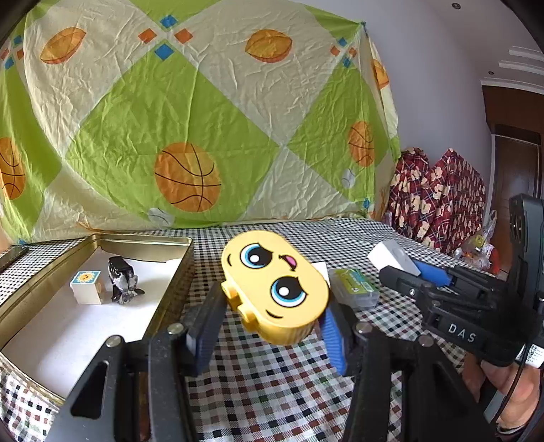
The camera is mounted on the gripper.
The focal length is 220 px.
Q: Depth reading at the point at (334, 397)? Reply in plain English.
A: Looking through the camera, the point at (334, 397) is about 12.7 cm away.
Q: Estimate depth: the point at (296, 155). Reply in plain English.
A: From the lens, the point at (296, 155) is about 56.8 cm away.
Q: Depth reading at the point at (127, 204)? Reply in plain English.
A: Looking through the camera, the point at (127, 204) is about 41.9 cm away.
Q: Is the point at (333, 66) further back in the scene than the point at (355, 216)?
A: no
Q: Find the distance between the point at (236, 229) and the camera. Reply in plain English.
A: Looking through the camera, the point at (236, 229) is about 53.7 cm away.
